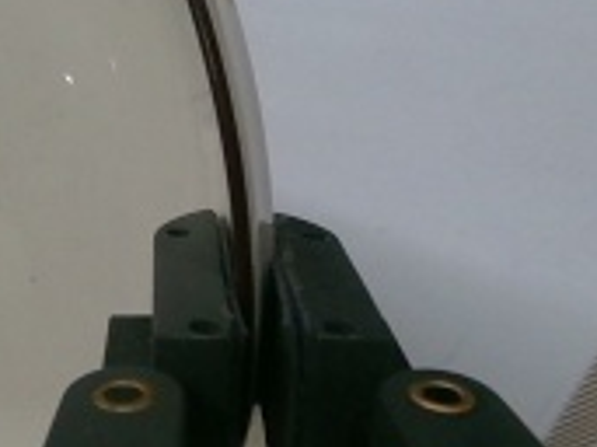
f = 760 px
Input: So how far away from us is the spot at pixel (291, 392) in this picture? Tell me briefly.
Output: Looks like 8.1 cm.
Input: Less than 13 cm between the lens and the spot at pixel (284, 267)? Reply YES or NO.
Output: YES
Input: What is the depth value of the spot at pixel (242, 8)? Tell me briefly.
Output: Depth: 44.5 cm.
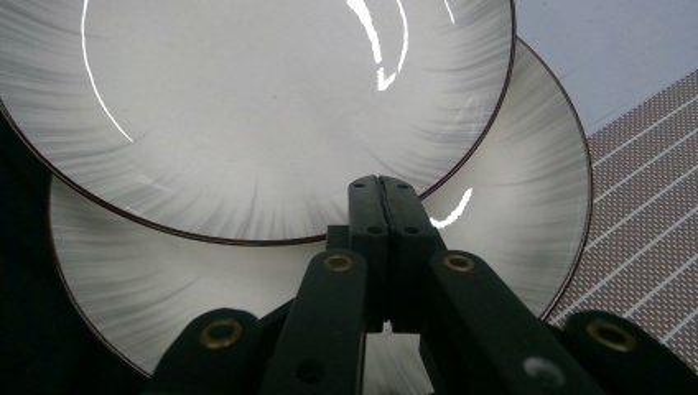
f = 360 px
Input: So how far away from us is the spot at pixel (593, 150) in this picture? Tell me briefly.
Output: Looks like 16.8 cm.
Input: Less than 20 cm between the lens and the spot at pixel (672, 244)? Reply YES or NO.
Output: YES
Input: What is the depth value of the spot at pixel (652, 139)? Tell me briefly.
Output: Depth: 17.0 cm.
